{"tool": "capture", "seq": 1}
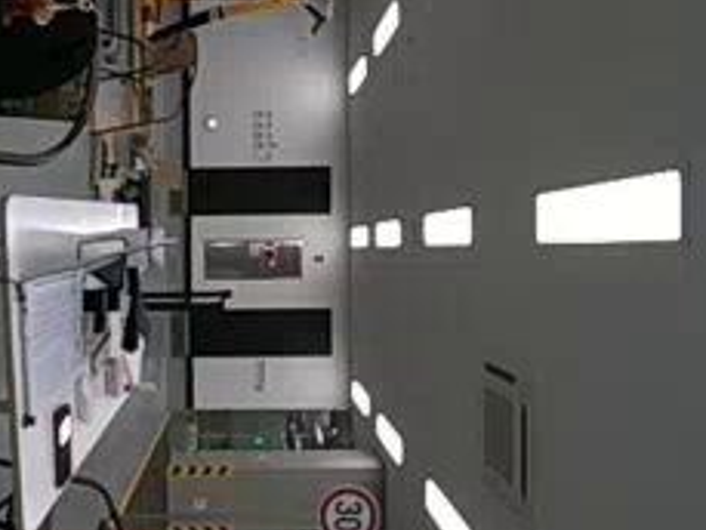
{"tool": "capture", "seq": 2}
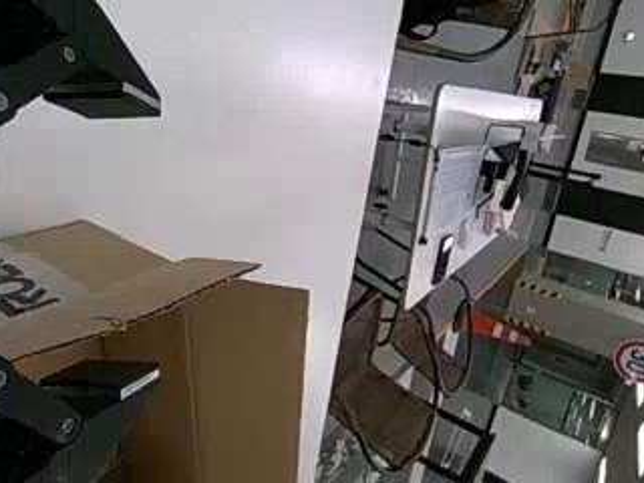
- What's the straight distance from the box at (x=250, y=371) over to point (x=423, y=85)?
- 2.73 m.
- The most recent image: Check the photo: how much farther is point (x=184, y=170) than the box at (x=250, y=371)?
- 0.10 m.
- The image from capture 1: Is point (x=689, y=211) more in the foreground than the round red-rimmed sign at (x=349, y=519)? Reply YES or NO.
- YES.
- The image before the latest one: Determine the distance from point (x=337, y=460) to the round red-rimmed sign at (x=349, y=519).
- 3.37 m.
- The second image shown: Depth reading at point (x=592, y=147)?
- 8.67 m.
